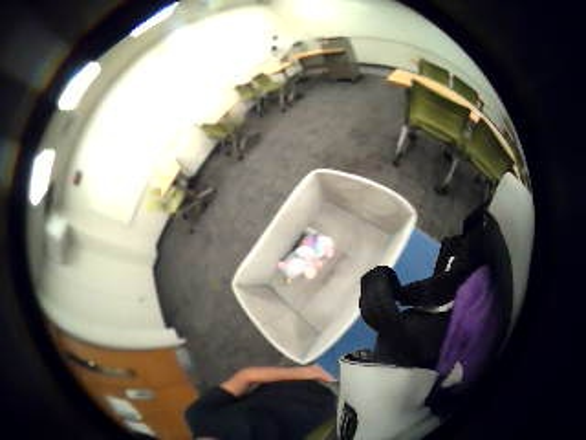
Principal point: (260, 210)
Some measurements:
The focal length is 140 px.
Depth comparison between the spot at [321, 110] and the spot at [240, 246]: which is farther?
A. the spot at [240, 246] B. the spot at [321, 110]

B.

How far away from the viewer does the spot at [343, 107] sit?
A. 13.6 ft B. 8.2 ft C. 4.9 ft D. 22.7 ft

C.

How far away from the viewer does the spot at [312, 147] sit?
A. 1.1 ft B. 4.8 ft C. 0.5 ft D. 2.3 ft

B.

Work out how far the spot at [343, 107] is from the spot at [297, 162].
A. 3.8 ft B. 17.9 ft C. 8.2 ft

A.

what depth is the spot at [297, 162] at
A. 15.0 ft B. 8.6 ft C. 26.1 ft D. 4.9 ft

D.

